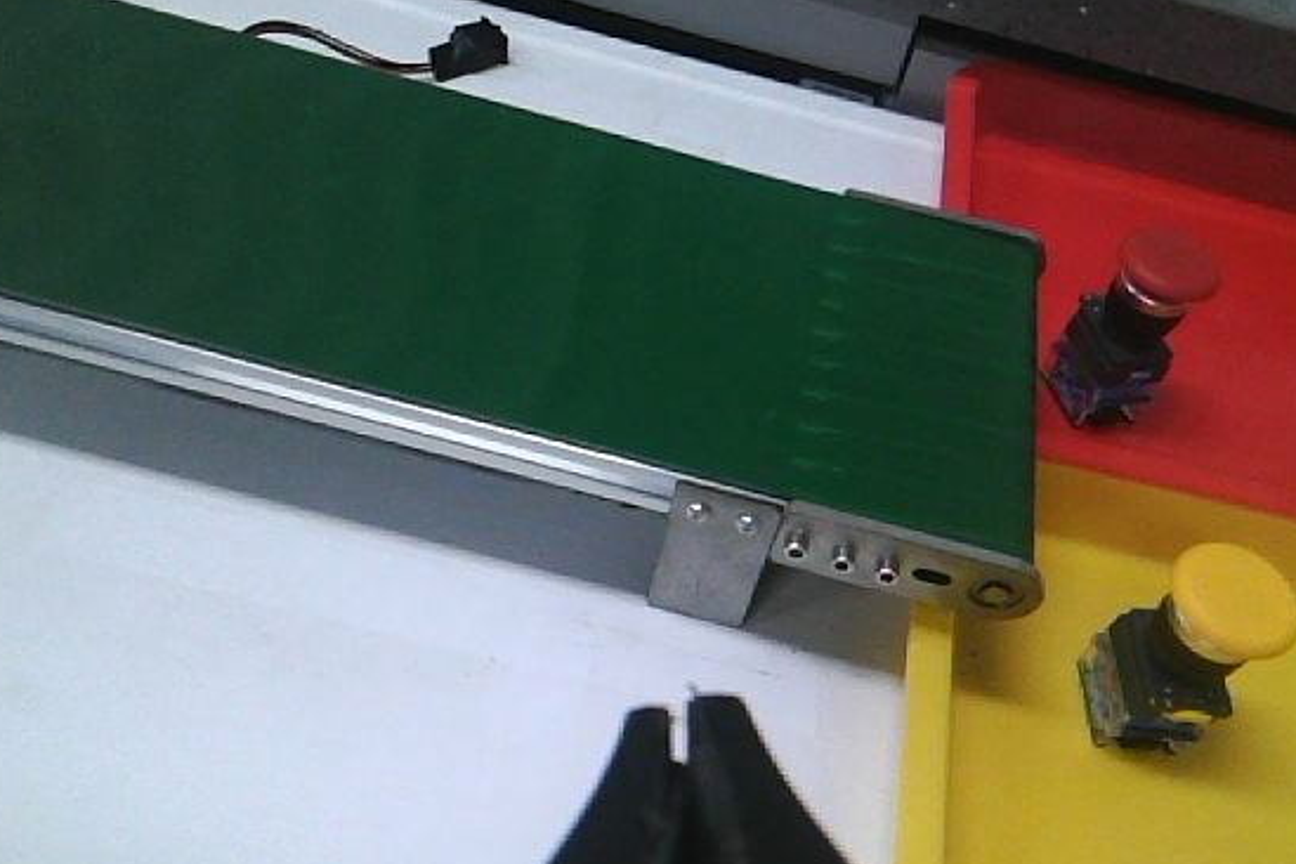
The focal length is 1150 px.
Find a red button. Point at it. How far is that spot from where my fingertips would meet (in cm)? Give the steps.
Where the fingertips would meet: pixel (696, 792), depth ≈ 11.7 cm
Red button: pixel (1167, 265), depth ≈ 42.3 cm
Ahead = object depth − fingertip depth = 42.3 − 11.7 = 30.6 cm
Right of the fingertips ≈ 17.3 cm
Down from the fingertips ≈ -10.9 cm
Total distance = √(ahead² + right² + down²) = √(30.6² + 17.3² + (-10.9)²) = 36.8 cm
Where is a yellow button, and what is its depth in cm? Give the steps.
Position in the image: (1235, 603)
Opposite edges: (1235, 546), (1235, 662)
Apparent span = 662 − 546 = 116 px
Real span ≈ 3.6 cm
Depth = focal length × real span ÷ apparent span = 1150 × 3.6 ÷ 116 = 35.7 cm
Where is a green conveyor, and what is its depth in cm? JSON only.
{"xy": [192, 206], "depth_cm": 38.0}
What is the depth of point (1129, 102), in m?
0.56
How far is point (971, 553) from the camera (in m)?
0.34
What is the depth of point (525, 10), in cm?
60.4
